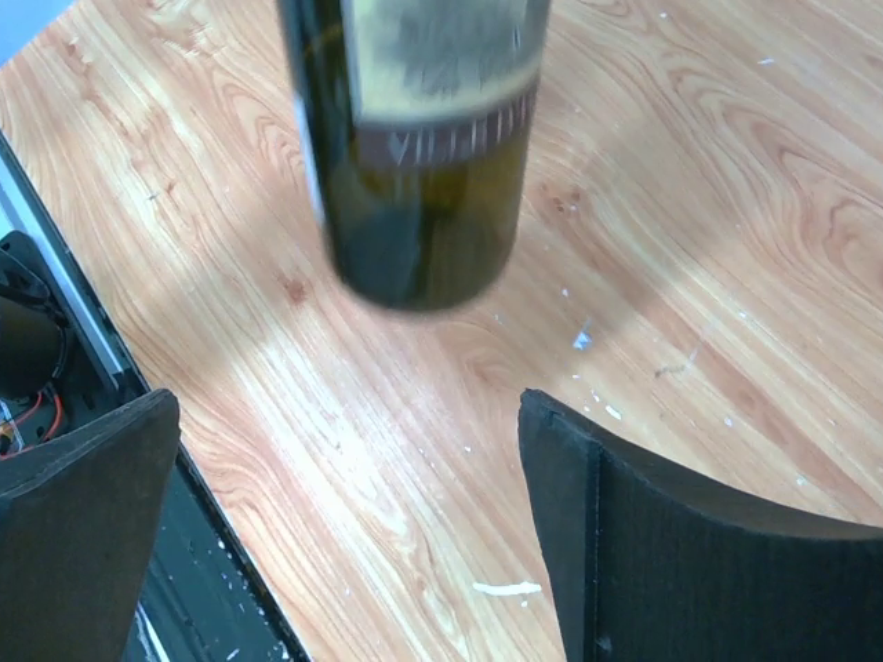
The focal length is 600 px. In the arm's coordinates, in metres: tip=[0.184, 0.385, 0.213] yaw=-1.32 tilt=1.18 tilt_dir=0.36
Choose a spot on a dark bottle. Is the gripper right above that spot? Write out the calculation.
Dark bottle: pixel (414, 69)
Spot straight below the gripper: (448, 464)
Offset right in the image ≈ 0.023 m, after correcting for the viewing angle (in raw pixels, the point is left of the landing spot)
Offset up in the image ≈ 0.075 m
Image right, in the arm's axes = (cos(yaw), sin(yaw)) = (cos(-1.32), sin(-1.32)) = (0.248, -0.969)
Image up, in the arm's axes = (-sin(yaw), cos(yaw)) = (0.969, 0.248)
Move = offset right · image right + offset up · image up = 0.023 · (0.248, -0.969) + 0.075 · (0.969, 0.248) = (0.078, -0.004) m
Goal = tip + move = (0.184, 0.385) + (0.078, -0.004) = (0.262, 0.381) m
Length of the move = √(0.078² + (-0.004)²) = 0.078 m
Lined up (within 0.02 m)? 0.078 ≥ 0.02, so no
